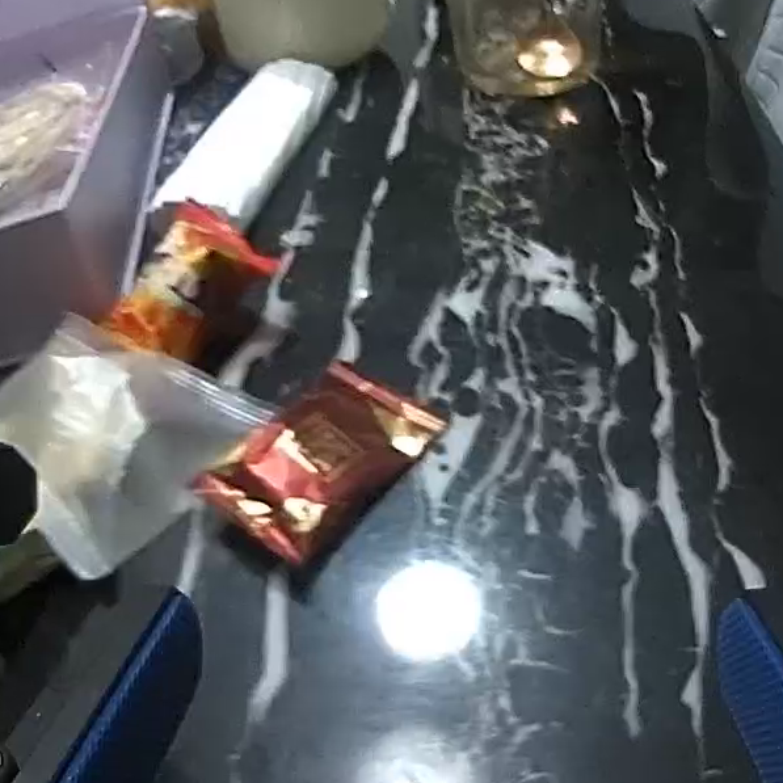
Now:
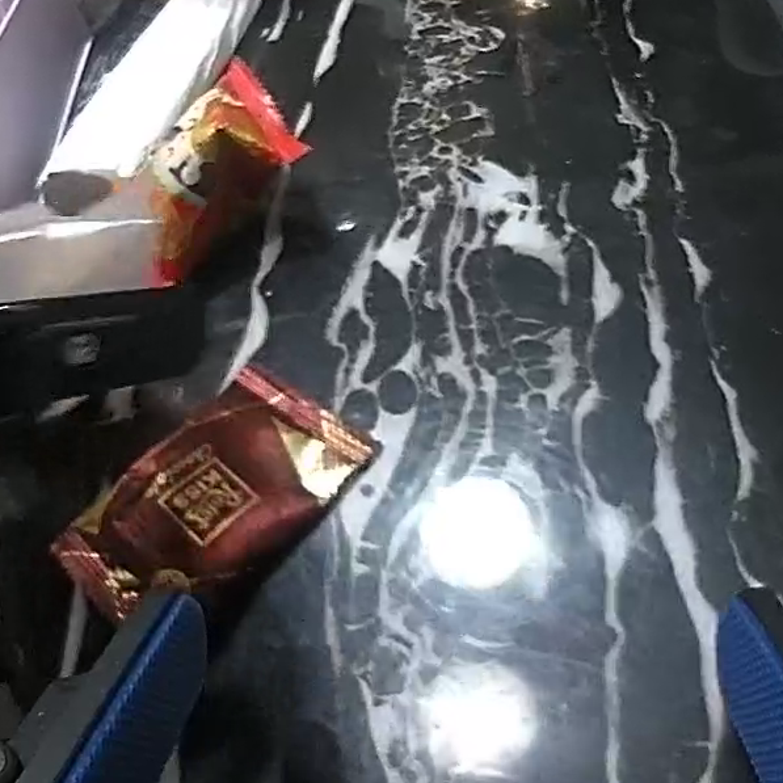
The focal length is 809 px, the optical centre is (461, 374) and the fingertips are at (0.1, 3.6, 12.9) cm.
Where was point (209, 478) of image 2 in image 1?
[326, 435]
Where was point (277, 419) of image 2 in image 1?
[370, 401]
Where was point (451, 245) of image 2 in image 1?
[507, 302]
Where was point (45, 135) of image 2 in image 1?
[139, 171]
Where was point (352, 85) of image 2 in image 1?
[417, 168]
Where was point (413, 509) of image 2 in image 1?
[480, 483]
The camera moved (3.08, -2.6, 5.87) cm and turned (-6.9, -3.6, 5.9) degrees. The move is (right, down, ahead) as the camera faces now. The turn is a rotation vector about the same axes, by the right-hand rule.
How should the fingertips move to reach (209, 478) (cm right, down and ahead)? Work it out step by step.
Same point in image 1: (326, 435)
Lens distortion: small
Corrected for the turn = (326, 435) rotated by (6.9, 3.6, -5.9) degrees = (380, 348)
Shift in x = 380 - 209 = 171 px
Pixels from centre = 380 - 461 = -81 px
Depth = (focal length * move right - pixels from centre * move ahead) / shift = (809 * 3.08 - (-81) * 5.87) / 171 = (2491.72 - (-475.47)) / 171 = 2967.19 / 171 = 17.4 cm
Right of the camera ≈ -5.6 cm
Down from the camera ≈ 2.3 cm
From the fingertips = (right, down, depth) - fingertips = (-5.6, 2.3, 17.4) - (0.1, 3.6, 12.9) = (-5.7, -1.3, 4.5) cm
Between the fingers? no
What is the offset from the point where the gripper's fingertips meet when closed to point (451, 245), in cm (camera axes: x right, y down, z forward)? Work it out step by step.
Same point in image 1: (507, 302)
Lens distortion: small
Corrected for the turn = (507, 302) rotated by (6.9, 3.6, -5.9) degrees = (547, 195)
Shift in x = 547 - 451 = 96 px
Pixels from centre = 547 - 461 = 86 px
Depth = (focal length * move right - pixels from centre * move ahead) / shift = (809 * 3.08 - 86 * 5.87) / 96 = (2491.72 - 504.82) / 96 = 1986.9 / 96 = 20.7 cm
Right of the camera = (x - centre x) * depth / focal length = (451 - 461) * 20.7 / 809 = -0.3 cm
Down from the camera = (y - centre y) * depth / focal length = (245 - 374) * 20.7 / 809 = -3.3 cm
From the fingertips = (right, down, depth) - fingertips = (-0.3, -3.3, 20.7) - (0.1, 3.6, 12.9) = (-0.4, -6.9, 7.8) cm
Between the fingers? no
